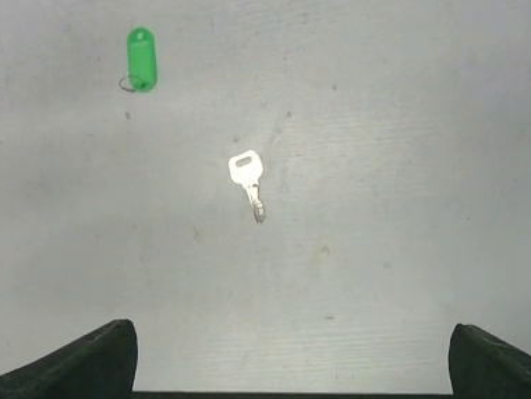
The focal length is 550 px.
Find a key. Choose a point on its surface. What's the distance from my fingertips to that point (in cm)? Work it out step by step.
Where the fingertips would meet: pixel (291, 335), depth ≈ 14.9 cm
Key: pixel (244, 166), depth ≈ 40.9 cm
Ahead = object depth - fingertip depth = 40.9 - 14.9 = 26.0 cm
Right of the fingertips ≈ -4.0 cm
Down from the fingertips ≈ -9.2 cm
Straight-line distance = √(ahead² + right² + down²) = √(26.0² + (-4.0)² + (-9.2)²) = 27.9 cm
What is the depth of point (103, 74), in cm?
43.2
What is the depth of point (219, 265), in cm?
42.0
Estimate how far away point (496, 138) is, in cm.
36.4
